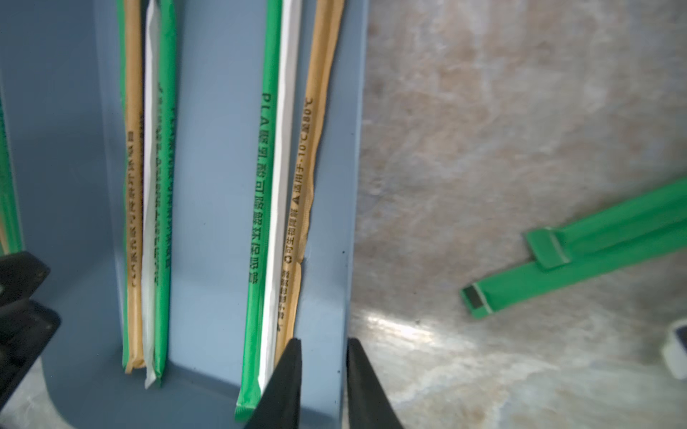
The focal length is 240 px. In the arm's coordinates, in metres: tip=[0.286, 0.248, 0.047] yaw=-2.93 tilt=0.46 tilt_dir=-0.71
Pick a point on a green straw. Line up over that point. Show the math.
Green straw: at (249, 395)
Going straight down, the gripper lands at: (349, 311)
Offset right in the image ≈ -0.062 m
Offset up in the image ≈ -0.060 m
Image right, in the arm's axes = (cos(yaw), sin(yaw)) = (cos(-2.93), sin(-2.93)) = (-0.978, -0.210)
Image up, in the arm's axes = (-sin(yaw), cos(yaw)) = (0.210, -0.978)
Move = offset right · image right + offset up · image up = -0.062 · (-0.978, -0.210) + (-0.060) · (0.210, -0.978) = (0.048, 0.072) m
New position = tip + move = (0.286, 0.248) + (0.048, 0.072) = (0.334, 0.320) m
Length of the move = √(0.048² + 0.072²) = 0.087 m
Lined up before the move (within 0.02 m)? 0.087 ≥ 0.02, so no
